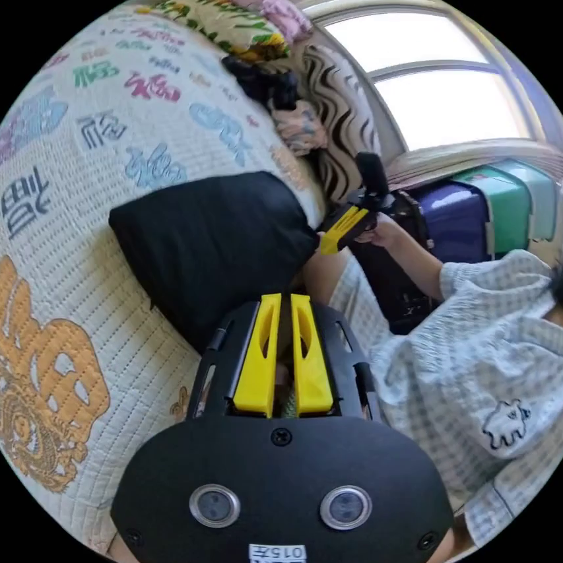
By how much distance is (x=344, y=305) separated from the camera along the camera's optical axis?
464 millimetres

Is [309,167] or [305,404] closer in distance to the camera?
[305,404]

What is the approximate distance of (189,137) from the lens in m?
0.27

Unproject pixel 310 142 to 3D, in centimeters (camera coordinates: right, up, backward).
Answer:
(12.5, 62.7, -69.6)

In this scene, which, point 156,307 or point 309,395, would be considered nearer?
point 309,395

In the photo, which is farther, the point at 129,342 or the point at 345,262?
the point at 345,262

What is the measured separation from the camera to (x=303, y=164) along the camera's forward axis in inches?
29.82

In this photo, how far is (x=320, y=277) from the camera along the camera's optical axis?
52.8 centimetres

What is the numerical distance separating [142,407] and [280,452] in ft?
0.67

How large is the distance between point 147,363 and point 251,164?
0.47m

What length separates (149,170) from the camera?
0.675 feet

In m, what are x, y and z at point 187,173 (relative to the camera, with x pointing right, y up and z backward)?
(-0.159, 0.183, -0.261)

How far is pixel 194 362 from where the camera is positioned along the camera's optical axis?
0.21 meters

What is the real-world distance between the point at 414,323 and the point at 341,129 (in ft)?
3.68

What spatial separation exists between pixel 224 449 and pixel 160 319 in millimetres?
200

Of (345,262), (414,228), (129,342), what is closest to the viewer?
(129,342)

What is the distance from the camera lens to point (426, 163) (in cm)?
90.3

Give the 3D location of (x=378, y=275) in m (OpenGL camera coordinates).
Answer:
(0.559, 0.039, -0.985)

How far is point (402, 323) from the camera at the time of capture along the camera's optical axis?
3.210ft

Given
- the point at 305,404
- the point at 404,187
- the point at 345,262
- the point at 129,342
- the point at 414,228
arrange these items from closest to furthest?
the point at 305,404
the point at 129,342
the point at 345,262
the point at 414,228
the point at 404,187

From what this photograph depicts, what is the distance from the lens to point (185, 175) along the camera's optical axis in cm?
25.7

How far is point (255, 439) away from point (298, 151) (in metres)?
0.91

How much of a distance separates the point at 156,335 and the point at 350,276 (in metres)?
0.48
